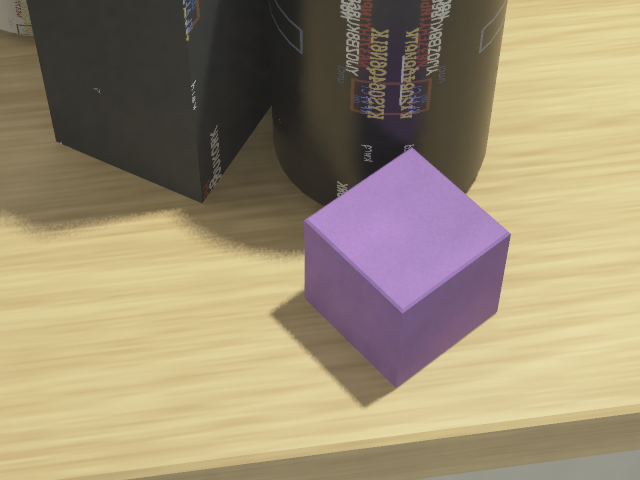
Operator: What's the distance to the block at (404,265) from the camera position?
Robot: 466 mm
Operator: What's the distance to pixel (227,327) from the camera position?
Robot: 506 mm
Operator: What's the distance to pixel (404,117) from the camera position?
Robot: 482 mm
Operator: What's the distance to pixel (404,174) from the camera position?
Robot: 486 mm
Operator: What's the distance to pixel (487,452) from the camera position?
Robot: 497 mm
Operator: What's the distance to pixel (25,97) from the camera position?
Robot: 564 mm
